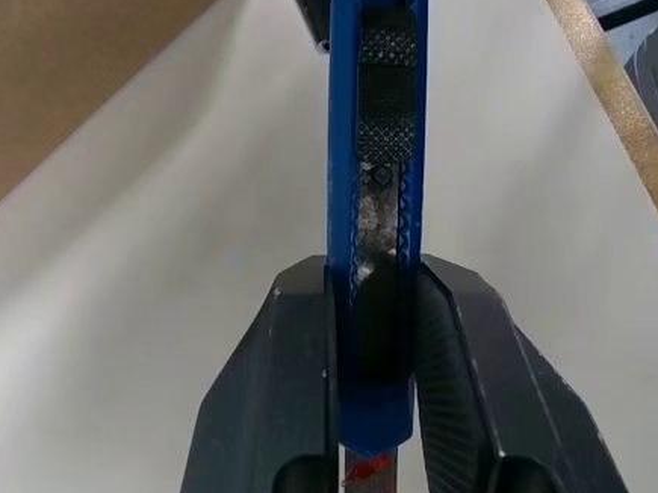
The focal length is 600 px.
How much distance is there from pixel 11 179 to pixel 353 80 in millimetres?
151

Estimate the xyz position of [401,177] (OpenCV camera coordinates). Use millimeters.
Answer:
(11, -10, 88)

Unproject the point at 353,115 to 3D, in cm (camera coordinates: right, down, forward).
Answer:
(0.4, -1.9, 8.8)

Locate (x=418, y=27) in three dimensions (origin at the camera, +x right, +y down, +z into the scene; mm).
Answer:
(13, -33, 89)

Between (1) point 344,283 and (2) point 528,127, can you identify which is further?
(2) point 528,127

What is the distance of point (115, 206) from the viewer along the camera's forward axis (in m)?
0.193

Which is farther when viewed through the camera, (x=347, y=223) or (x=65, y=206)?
(x=65, y=206)

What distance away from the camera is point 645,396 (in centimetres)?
11.6

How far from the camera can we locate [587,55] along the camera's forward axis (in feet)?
0.493

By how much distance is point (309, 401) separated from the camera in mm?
63

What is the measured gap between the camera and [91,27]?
0.171m

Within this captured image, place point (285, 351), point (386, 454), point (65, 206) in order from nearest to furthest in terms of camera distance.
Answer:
point (285, 351) < point (386, 454) < point (65, 206)

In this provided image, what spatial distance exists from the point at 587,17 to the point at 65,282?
0.171 m

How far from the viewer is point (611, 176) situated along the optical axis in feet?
0.446

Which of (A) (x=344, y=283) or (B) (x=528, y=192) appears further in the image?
(B) (x=528, y=192)

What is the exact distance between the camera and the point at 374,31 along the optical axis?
8.8cm

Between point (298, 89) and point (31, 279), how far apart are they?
108 millimetres

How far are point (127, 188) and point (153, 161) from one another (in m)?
0.012

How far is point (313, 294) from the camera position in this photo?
7.9 centimetres

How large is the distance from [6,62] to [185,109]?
53mm

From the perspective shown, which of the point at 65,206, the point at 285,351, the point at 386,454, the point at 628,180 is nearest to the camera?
the point at 285,351

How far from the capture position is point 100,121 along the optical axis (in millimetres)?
210
